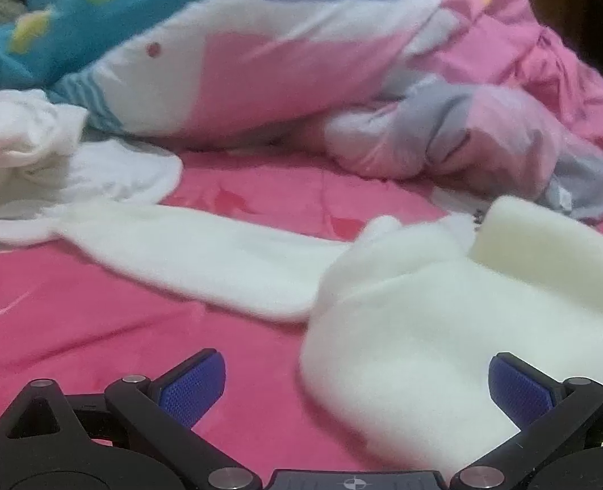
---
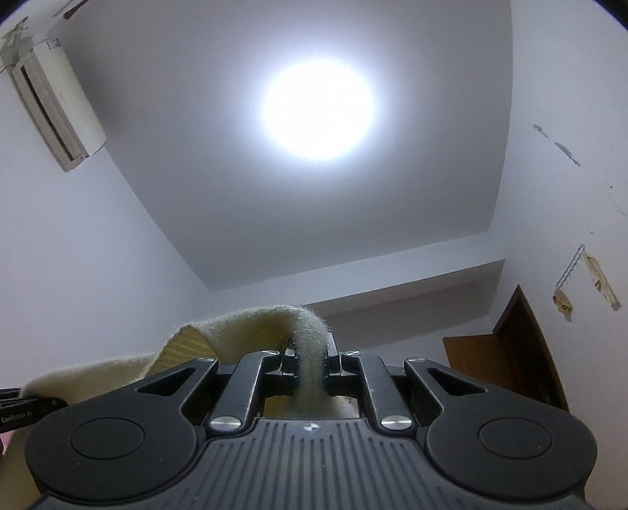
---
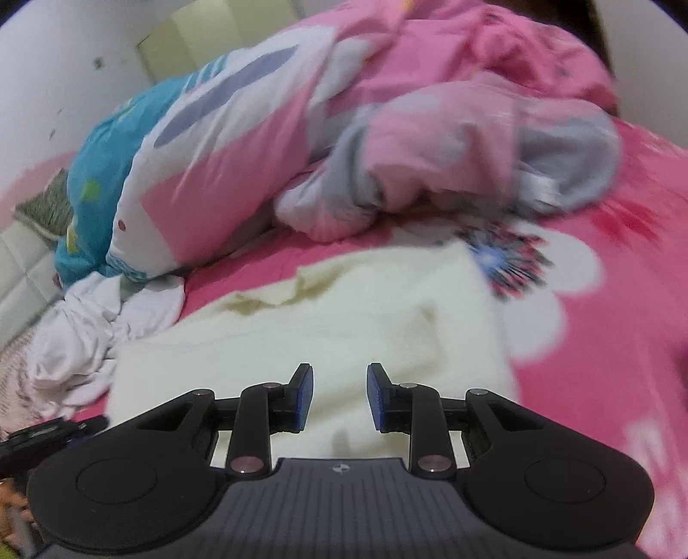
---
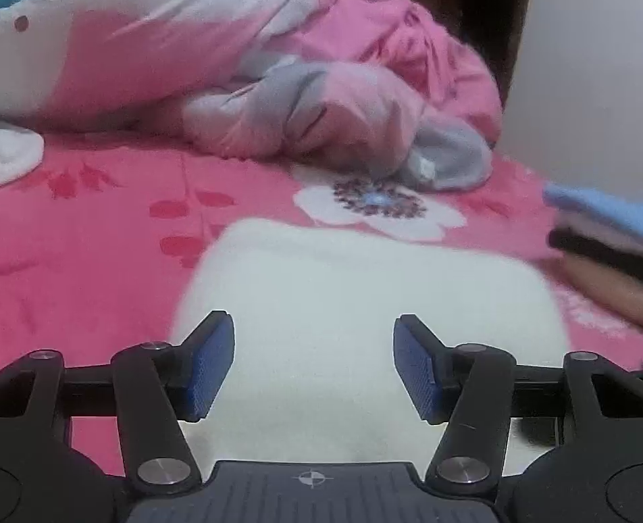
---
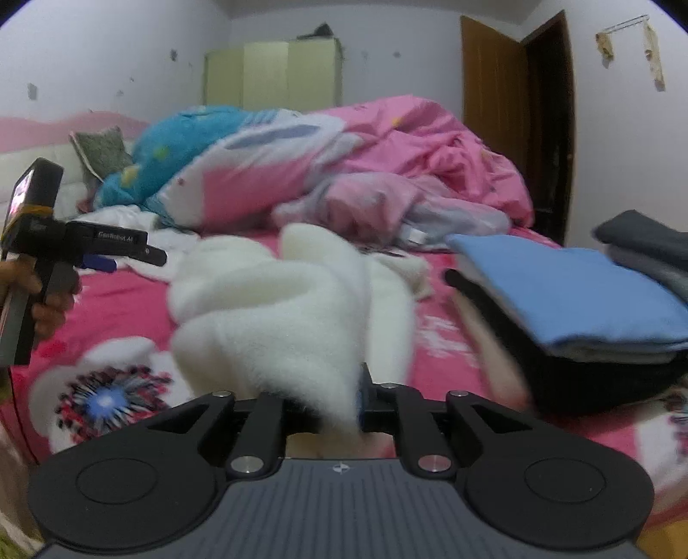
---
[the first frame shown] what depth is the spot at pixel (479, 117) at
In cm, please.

47.2 centimetres.

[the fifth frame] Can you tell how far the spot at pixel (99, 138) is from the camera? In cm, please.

99.4 centimetres.

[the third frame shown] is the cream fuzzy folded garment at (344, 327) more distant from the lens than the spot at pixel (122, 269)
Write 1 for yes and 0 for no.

0

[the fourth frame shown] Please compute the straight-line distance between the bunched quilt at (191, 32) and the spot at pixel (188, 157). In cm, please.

17.0 centimetres.

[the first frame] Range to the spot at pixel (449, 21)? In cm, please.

61.5 centimetres.

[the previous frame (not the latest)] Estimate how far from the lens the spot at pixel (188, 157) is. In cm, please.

65.9 centimetres.

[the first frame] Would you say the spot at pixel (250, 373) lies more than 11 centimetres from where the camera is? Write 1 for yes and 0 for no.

1

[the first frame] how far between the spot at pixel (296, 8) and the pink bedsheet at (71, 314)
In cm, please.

44.2 centimetres.

